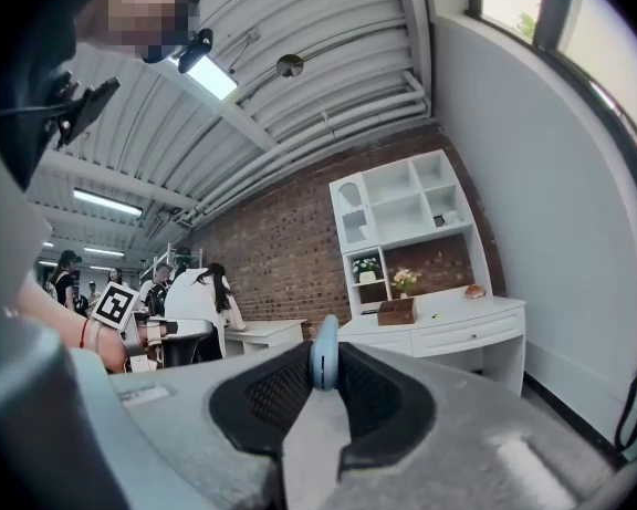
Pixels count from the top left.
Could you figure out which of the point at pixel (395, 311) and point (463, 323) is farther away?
The point at pixel (395, 311).
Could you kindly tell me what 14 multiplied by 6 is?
14 multiplied by 6 is 84.
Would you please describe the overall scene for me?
This is a wide-angle view of an indoor workspace with a brick wall and a pale ceiling with exposed pipes. A white desk with shelves stands to the right, while several people are gathered on the left. The gripper's dark jaws are in the foreground, with a bluish object between them.
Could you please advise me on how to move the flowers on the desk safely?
Hold them by the base of their container and keep them upright so that the blooms aren't knocked.
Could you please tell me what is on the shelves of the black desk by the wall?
The desk by the wall is actually white, and its shelves hold a potted plant with pale flowers and a small dark item, among other things.
